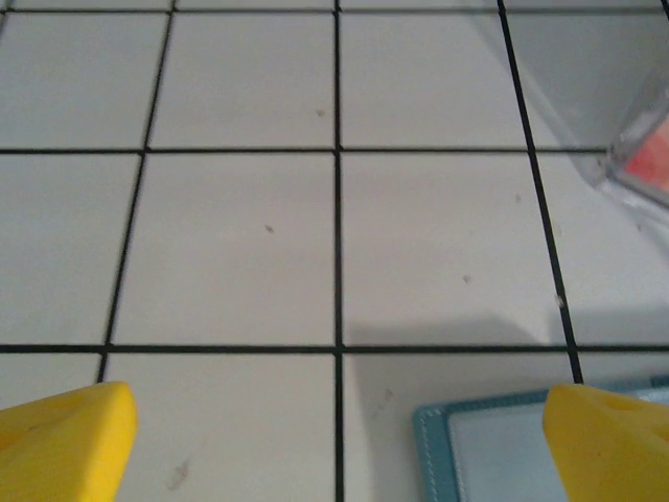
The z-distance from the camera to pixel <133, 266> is 18.9 centimeters.
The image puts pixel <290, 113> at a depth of 22.0 centimeters.
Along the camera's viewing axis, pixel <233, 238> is 19.4 centimeters out.
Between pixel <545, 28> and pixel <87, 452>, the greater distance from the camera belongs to pixel <545, 28>.
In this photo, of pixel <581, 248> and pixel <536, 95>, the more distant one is pixel <536, 95>.
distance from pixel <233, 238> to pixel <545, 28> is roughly 21.9 centimeters
